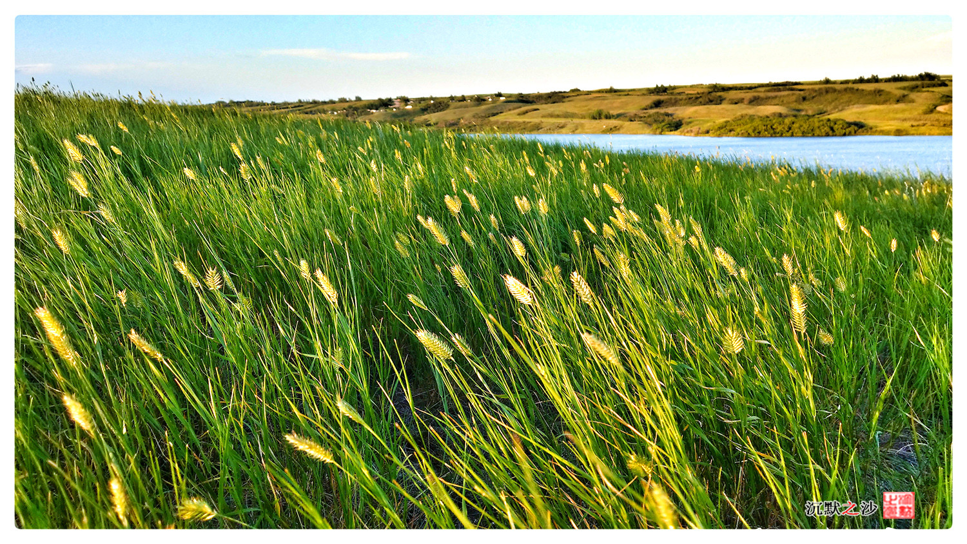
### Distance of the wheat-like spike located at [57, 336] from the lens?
The wheat-like spike located at [57, 336] sits about 40.9 centimeters away.

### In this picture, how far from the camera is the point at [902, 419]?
Looks like 54.2 centimeters.

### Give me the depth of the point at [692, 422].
Its depth is about 50.3 centimeters.

